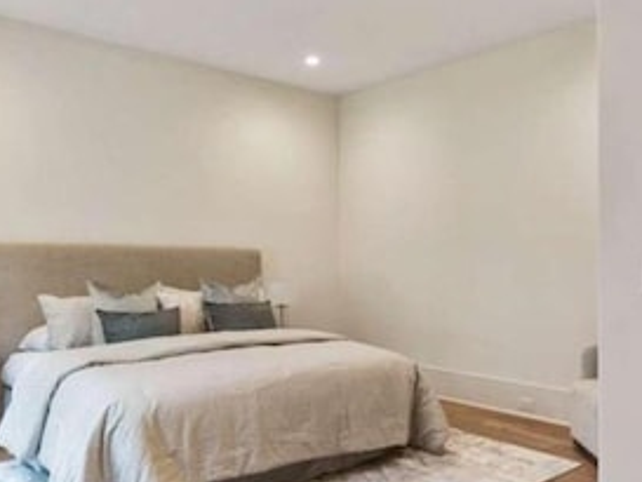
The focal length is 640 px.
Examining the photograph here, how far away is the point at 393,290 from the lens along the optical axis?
5.60m

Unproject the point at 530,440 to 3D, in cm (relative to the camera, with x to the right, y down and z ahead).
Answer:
(132, 125, 385)

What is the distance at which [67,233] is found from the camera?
4.68 meters

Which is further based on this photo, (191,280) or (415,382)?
(191,280)

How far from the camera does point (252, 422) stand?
9.83 ft

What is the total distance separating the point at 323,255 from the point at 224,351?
2551 millimetres

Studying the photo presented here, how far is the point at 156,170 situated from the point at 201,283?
3.04 feet

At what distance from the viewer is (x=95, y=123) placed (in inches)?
191

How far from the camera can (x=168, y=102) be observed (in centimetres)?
518

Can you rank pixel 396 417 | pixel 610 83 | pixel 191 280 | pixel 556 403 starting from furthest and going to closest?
pixel 191 280 > pixel 556 403 > pixel 396 417 > pixel 610 83

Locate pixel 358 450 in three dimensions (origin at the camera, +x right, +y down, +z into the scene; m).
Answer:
(0.21, 1.10, 3.31)

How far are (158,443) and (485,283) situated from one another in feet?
9.55

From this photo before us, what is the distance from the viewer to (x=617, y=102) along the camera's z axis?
2.23 metres

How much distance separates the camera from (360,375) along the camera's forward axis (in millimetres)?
3419

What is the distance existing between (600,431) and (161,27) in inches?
148

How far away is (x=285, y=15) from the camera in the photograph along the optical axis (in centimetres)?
425

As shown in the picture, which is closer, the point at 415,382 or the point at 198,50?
the point at 415,382

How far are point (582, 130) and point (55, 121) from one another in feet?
11.8

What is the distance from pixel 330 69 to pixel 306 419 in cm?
320

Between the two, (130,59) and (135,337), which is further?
(130,59)

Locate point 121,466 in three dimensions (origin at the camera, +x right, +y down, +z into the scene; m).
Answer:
(-0.79, 0.91, 2.65)

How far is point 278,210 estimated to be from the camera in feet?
19.1

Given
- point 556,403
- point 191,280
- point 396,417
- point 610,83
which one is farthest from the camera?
point 191,280
